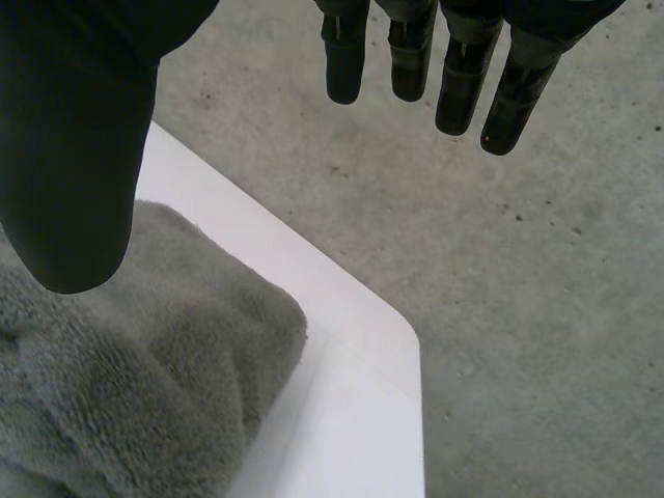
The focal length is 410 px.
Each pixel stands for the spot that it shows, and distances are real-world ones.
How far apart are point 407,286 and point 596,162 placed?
287 millimetres

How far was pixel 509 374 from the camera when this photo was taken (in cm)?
60.9

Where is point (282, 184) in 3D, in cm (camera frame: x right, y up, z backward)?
(-6.5, 8.8, -58.4)

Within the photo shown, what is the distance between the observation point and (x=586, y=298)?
55.3 centimetres

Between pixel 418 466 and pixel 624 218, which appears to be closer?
pixel 418 466

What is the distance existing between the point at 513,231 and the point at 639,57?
0.779 feet

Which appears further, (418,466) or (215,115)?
(215,115)

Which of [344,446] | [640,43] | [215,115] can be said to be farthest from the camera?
[215,115]

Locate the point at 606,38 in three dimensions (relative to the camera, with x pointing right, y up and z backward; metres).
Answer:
(0.316, 0.235, -0.459)

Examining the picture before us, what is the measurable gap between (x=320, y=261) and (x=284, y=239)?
5.9 centimetres

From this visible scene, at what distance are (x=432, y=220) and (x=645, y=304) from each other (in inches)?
12.00

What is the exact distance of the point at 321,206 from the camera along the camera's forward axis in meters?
0.584

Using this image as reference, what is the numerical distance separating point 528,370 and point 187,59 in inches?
25.99

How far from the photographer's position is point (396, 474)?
330 millimetres

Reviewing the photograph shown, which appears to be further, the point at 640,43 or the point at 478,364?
the point at 478,364

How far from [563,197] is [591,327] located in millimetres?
193

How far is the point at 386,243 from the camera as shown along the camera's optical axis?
0.583 meters

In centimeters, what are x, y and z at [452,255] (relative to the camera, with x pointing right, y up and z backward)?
(17.4, -1.4, -57.0)

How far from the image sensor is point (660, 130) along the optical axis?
1.563 feet

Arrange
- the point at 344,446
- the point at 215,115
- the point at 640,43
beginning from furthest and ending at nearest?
the point at 215,115 → the point at 640,43 → the point at 344,446

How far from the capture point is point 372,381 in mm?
415

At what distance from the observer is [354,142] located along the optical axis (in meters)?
0.547

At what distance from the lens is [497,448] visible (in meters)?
0.654
